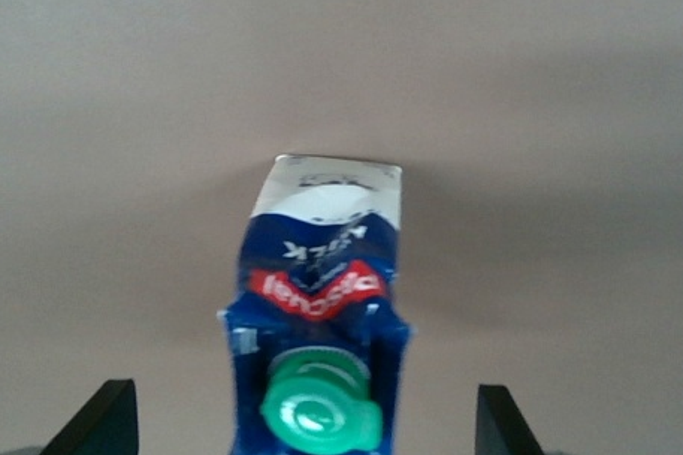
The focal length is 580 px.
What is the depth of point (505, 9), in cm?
30.8
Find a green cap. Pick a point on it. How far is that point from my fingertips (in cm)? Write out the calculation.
Where the fingertips would meet: at (312, 398), depth ≈ 16.4 cm
Green cap: at (319, 406), depth ≈ 16.1 cm
Ahead = object depth - fingertip depth = 16.1 - 16.4 = -0.3 cm
Right of the fingertips ≈ 0.2 cm
Down from the fingertips ≈ 0.1 cm
Distance = sqrt(ahead^2 + right^2 + down^2) = sqrt((-0.3)^2 + 0.2^2 + 0.1^2) = 0.4 cm
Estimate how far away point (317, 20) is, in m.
0.316
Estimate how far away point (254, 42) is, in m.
0.322
